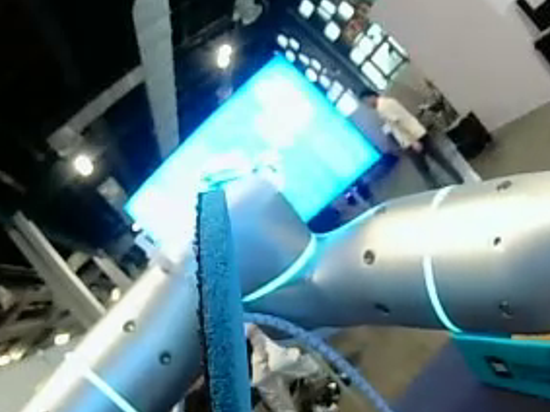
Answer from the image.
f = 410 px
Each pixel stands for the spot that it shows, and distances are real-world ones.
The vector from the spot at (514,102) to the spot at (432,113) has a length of 1.72 m.
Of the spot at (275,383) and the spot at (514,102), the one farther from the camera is the spot at (514,102).
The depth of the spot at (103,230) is 7.60 m.
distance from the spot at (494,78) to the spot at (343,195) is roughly 4.86 m
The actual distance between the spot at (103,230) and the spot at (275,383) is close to 5.99 m.
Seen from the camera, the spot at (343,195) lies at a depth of 1.78 m.
